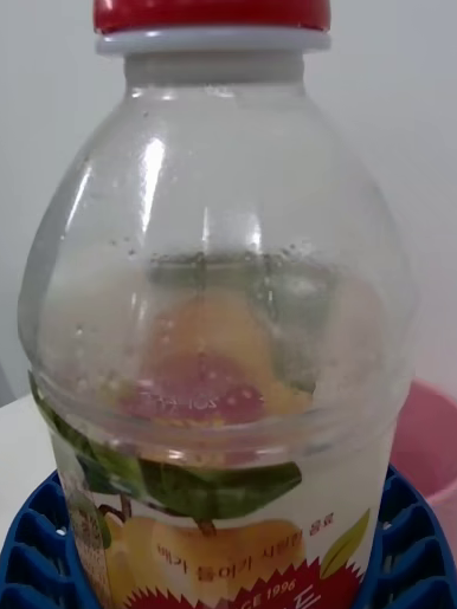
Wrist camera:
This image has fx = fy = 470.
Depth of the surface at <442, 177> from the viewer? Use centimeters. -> 30.7
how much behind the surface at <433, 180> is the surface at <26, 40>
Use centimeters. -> 32.9
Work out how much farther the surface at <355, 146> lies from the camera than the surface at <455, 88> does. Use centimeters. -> 5.9
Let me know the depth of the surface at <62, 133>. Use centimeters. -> 65.5
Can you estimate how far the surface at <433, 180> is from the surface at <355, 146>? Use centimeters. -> 6.3
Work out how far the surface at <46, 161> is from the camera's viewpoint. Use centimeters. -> 71.7
